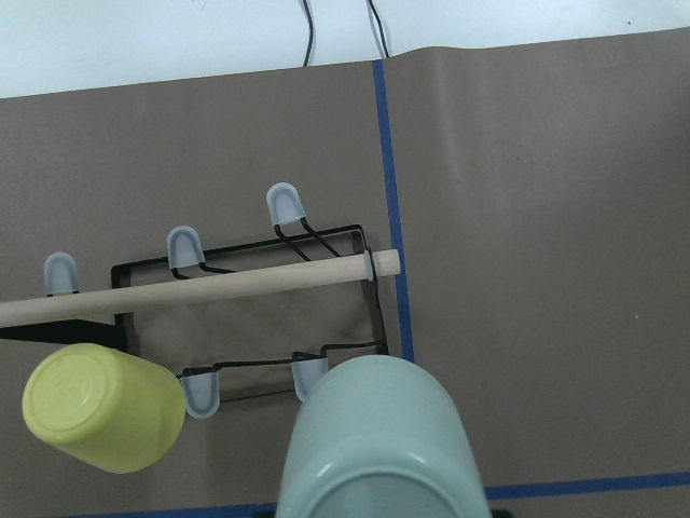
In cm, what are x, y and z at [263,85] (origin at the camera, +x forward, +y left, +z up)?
(48.8, 7.9, 17.1)

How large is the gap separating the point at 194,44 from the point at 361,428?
0.510 metres

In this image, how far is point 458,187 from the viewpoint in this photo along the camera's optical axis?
0.459m

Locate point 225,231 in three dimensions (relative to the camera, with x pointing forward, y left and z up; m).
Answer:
(0.463, 0.110, 0.027)

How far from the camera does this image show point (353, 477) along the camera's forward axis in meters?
0.128

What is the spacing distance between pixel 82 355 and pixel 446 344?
28.0cm

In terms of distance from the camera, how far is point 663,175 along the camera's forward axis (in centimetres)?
45.1

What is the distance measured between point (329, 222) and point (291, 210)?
0.166 meters

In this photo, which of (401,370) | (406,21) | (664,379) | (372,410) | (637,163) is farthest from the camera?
(406,21)

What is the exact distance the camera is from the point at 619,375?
420 mm

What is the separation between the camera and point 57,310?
26.9 centimetres

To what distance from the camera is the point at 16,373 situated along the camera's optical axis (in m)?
0.446

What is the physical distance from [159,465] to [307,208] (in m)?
0.257

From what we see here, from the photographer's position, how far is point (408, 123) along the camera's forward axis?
0.473 meters

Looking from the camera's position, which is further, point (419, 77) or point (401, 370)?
point (419, 77)

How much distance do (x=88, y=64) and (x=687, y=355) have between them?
645 millimetres

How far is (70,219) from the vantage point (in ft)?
1.547

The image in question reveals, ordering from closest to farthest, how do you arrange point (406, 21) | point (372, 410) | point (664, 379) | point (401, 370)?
point (372, 410), point (401, 370), point (664, 379), point (406, 21)

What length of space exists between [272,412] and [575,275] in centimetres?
28.9

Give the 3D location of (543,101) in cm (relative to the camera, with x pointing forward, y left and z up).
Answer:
(47.0, -18.7, 15.0)

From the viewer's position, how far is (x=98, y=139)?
1.595 ft

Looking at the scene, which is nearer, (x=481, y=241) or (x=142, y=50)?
(x=481, y=241)

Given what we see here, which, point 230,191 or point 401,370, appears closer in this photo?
point 401,370
